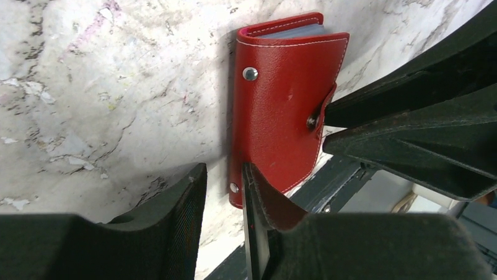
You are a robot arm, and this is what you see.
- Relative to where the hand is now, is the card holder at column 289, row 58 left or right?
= right
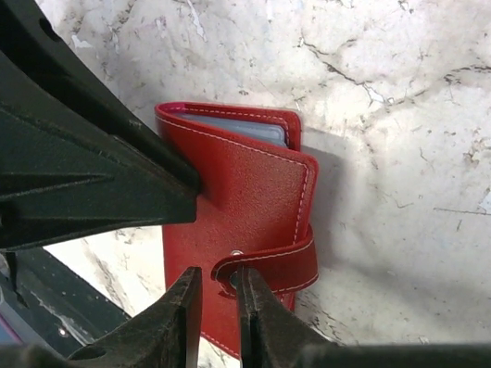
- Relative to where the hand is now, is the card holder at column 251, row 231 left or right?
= right
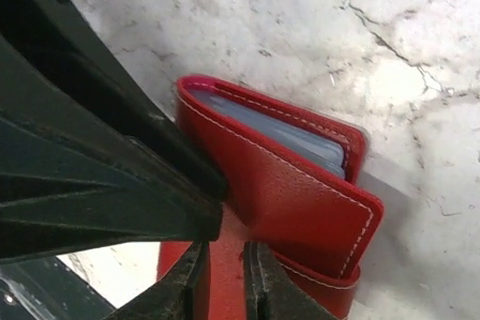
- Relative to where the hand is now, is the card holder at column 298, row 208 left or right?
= right
